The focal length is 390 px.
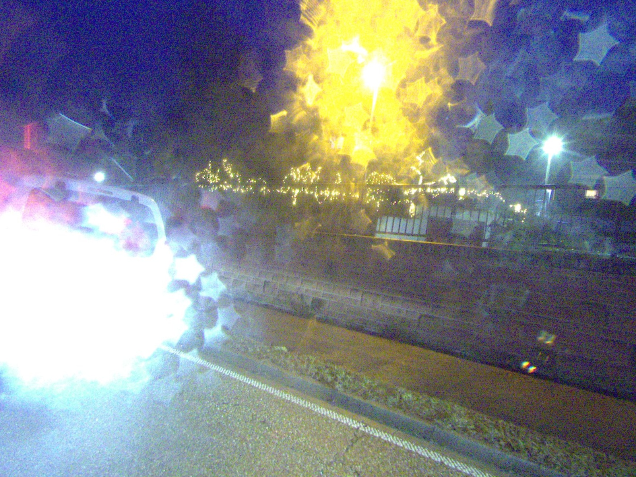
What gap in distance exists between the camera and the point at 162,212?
446 cm

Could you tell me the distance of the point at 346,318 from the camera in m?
7.39

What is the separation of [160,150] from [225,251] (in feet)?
117

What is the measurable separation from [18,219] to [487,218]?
1935 cm

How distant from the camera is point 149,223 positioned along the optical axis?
4399 millimetres

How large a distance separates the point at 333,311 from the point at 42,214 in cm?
516

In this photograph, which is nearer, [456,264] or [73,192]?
[73,192]

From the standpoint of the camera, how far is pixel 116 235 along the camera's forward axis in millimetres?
3974

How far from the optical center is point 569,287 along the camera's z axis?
5.54 m

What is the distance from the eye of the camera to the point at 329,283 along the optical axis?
25.4ft

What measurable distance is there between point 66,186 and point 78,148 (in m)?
0.36

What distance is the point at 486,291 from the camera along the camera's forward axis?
6125mm

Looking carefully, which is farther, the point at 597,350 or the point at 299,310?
the point at 299,310

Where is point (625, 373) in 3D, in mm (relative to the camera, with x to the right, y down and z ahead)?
(4074, 1725, 5057)

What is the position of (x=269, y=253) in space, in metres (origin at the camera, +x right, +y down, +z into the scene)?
(-1.06, 0.31, 8.64)

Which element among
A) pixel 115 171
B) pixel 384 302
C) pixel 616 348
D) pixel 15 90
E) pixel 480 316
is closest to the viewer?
pixel 15 90

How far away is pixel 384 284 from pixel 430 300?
0.88 metres

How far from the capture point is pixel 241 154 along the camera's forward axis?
21778 millimetres

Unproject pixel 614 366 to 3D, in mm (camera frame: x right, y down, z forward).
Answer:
(3976, 1648, 5127)

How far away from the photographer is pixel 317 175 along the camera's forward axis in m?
20.8

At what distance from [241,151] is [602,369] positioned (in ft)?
64.1

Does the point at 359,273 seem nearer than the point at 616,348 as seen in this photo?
No

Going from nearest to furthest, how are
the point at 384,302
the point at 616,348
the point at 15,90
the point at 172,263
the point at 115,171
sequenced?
the point at 15,90
the point at 115,171
the point at 172,263
the point at 616,348
the point at 384,302
